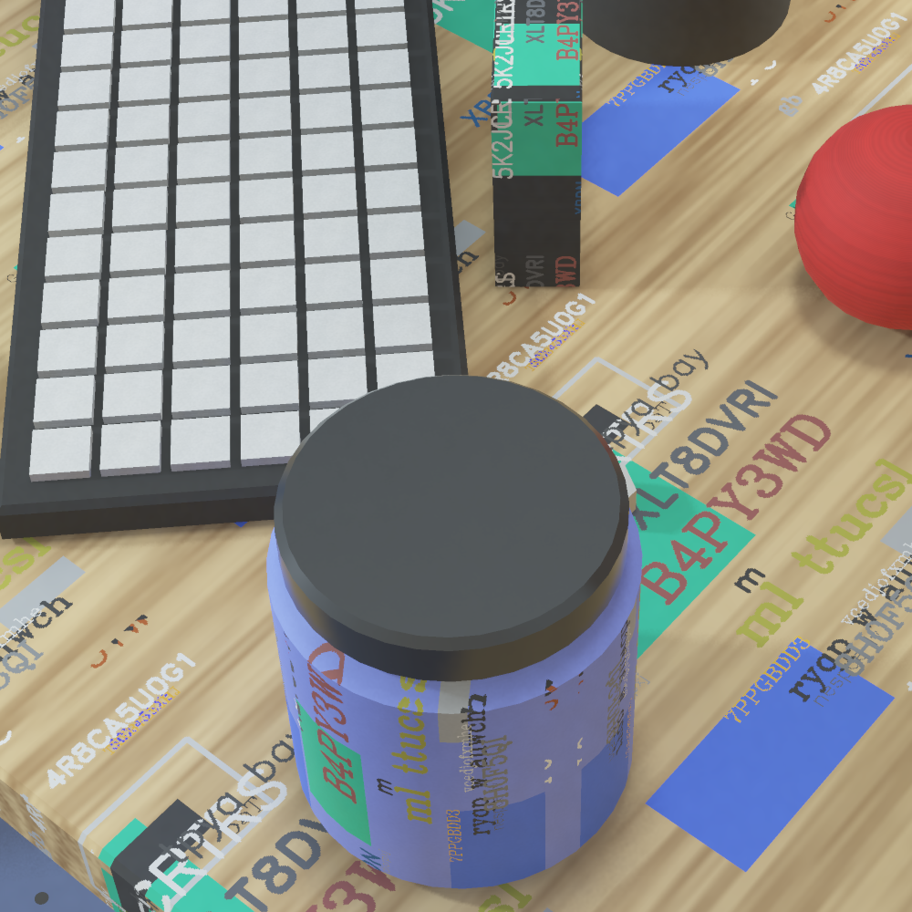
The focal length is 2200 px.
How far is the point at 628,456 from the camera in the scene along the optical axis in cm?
61.2

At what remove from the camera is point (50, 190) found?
2.199 feet

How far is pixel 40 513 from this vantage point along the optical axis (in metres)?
0.59

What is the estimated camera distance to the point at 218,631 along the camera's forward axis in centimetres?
57.8

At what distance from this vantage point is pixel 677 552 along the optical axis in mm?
590

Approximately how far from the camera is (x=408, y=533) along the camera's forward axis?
46.9 centimetres

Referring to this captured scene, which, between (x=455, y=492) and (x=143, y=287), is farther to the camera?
(x=143, y=287)

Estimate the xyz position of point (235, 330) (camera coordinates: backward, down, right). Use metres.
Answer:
(-0.629, -0.036, -0.063)

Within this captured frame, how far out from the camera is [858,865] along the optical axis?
0.53m

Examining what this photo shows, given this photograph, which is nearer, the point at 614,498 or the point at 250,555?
the point at 614,498

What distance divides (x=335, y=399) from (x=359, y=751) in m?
0.15

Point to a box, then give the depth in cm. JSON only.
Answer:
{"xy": [537, 141], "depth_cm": 61.2}

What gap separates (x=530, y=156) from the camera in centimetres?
61.6

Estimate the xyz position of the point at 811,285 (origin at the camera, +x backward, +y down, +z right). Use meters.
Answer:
(-0.653, -0.050, 0.105)

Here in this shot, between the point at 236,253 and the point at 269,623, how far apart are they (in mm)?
126

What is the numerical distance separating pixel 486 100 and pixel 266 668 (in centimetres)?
23.0

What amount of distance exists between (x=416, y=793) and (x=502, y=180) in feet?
0.67

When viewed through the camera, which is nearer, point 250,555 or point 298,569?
point 298,569
